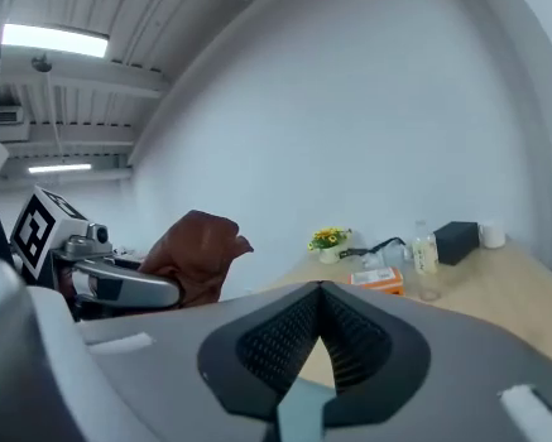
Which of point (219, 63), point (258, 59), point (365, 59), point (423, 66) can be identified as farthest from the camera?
point (219, 63)

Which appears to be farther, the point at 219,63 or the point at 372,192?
the point at 219,63

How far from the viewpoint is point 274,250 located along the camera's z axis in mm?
1353

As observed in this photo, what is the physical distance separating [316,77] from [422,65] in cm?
57.7

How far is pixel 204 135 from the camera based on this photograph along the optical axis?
1.64 metres

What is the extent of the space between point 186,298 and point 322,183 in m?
0.94

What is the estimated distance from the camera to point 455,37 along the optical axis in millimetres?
363

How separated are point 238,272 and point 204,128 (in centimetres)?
130.6

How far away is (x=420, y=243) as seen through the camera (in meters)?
0.39

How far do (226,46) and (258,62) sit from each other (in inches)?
20.56

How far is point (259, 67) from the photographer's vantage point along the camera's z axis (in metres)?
1.10

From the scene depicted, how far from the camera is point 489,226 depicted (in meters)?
0.42

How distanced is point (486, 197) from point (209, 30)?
2439mm

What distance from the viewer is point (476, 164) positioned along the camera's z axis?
494 millimetres

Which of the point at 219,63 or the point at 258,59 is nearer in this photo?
the point at 258,59

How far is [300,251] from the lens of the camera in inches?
47.81

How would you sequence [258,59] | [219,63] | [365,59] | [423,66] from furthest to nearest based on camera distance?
[219,63], [258,59], [365,59], [423,66]

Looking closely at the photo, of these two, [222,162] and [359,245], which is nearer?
[359,245]

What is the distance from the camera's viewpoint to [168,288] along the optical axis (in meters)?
0.17

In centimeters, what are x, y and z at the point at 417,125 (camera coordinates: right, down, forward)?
(61.5, -41.7, 62.2)

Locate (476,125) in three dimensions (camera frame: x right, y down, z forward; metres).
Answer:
(0.822, -0.380, 0.448)

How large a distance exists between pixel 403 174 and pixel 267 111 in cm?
93.4

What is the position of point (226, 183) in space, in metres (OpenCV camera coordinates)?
(-0.401, -0.290, 1.538)
